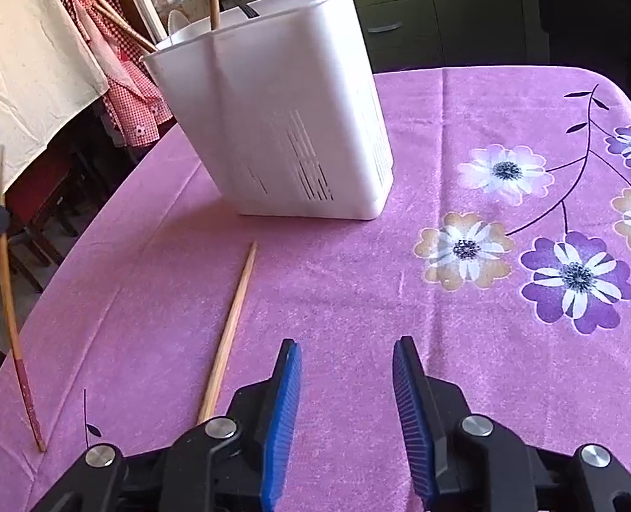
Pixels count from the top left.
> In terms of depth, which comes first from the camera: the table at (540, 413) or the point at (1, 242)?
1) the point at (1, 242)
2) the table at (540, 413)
2)
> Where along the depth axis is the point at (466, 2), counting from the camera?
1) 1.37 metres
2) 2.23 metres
1)
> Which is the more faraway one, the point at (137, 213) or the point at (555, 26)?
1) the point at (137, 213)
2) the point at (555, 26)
2)
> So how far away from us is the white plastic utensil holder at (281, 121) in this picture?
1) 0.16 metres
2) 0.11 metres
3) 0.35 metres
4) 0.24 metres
4)
